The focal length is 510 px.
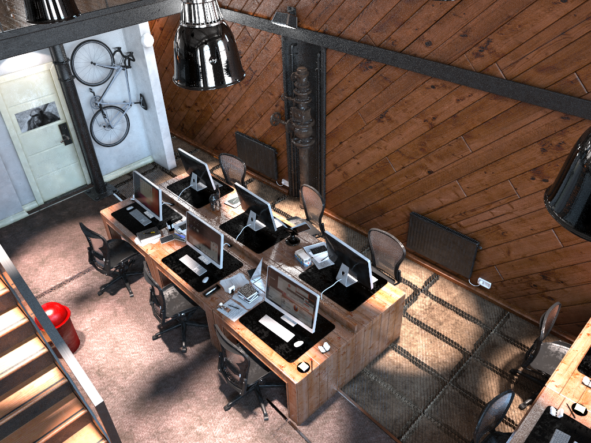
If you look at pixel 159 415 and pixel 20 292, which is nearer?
pixel 20 292

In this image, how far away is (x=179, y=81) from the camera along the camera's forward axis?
3.04m

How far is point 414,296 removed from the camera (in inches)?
269

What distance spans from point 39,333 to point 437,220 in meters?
4.86

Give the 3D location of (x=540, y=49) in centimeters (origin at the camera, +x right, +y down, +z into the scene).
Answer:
(236, -166, 492)

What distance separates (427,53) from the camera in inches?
228

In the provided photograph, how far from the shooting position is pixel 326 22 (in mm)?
6613

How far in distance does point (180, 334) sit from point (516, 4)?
520 centimetres

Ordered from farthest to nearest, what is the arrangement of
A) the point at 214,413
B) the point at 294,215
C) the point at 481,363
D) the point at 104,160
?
the point at 104,160, the point at 294,215, the point at 481,363, the point at 214,413

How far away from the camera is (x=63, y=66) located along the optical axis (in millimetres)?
7693

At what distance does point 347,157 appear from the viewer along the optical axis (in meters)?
7.48

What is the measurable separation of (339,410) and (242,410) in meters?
1.05

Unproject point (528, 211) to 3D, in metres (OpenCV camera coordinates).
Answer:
(2.64, -0.11, 5.79)

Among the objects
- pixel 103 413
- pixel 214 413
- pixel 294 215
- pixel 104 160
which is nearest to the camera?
pixel 103 413

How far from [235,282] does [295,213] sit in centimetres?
262

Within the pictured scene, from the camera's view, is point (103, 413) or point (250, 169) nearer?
point (103, 413)

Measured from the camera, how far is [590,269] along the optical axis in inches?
220

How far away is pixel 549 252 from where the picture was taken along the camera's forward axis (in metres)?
5.85

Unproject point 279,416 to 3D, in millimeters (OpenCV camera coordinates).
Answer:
(-169, 2079, 5446)

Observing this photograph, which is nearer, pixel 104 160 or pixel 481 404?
pixel 481 404

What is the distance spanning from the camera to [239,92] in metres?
8.62

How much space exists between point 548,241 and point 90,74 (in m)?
7.27

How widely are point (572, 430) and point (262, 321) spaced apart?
307 cm
